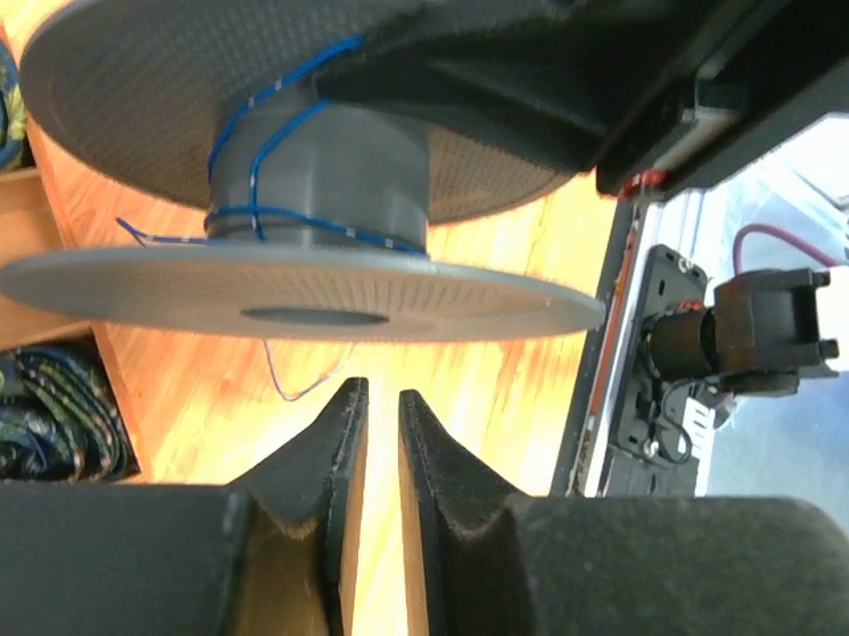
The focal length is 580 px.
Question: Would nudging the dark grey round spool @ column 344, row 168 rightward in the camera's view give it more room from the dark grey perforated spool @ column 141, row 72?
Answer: Yes.

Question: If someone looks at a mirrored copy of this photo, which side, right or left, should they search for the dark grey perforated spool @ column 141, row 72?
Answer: Right.

